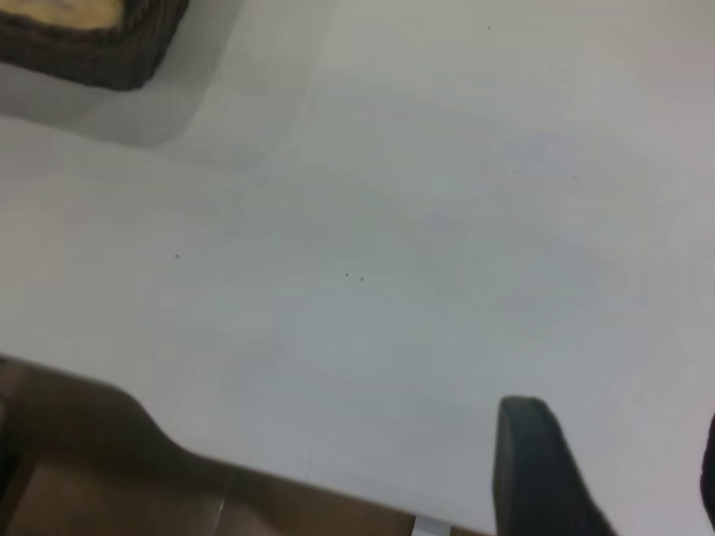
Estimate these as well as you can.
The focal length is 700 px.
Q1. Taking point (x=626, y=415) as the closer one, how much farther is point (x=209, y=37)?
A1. 81 mm

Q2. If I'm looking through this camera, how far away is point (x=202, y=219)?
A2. 443 mm

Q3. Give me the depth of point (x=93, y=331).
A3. 411 mm

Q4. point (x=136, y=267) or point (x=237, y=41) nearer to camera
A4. point (x=136, y=267)

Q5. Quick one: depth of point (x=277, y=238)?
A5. 441 mm

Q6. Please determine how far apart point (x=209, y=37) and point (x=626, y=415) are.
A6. 372 mm

